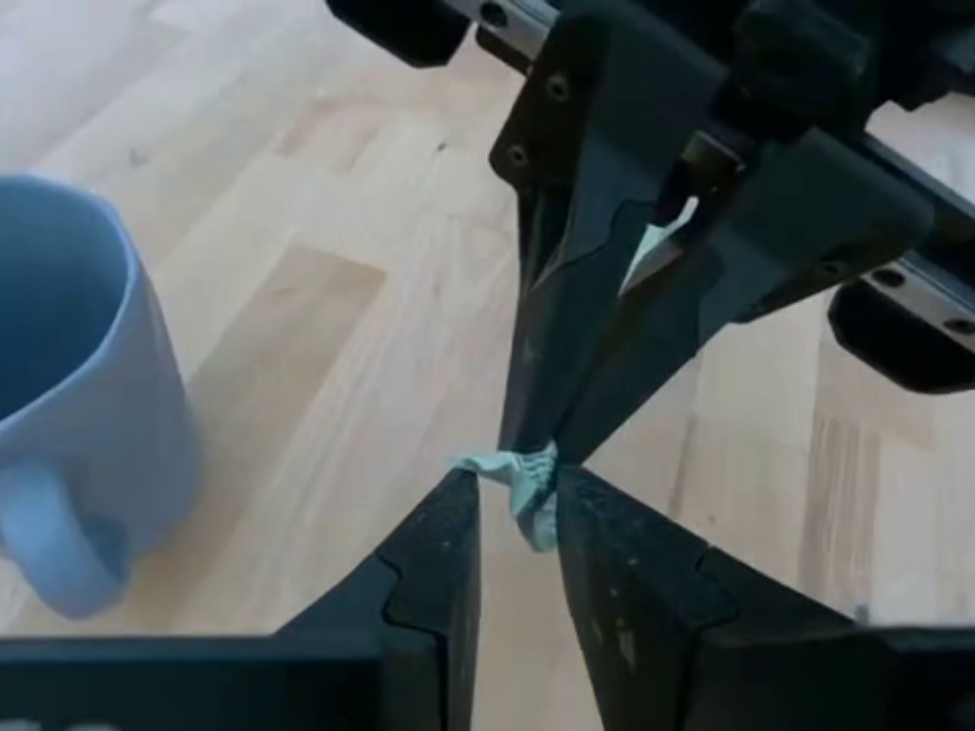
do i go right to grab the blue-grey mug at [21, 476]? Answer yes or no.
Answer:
No
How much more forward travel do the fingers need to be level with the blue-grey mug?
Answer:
Close to 1.1 in.
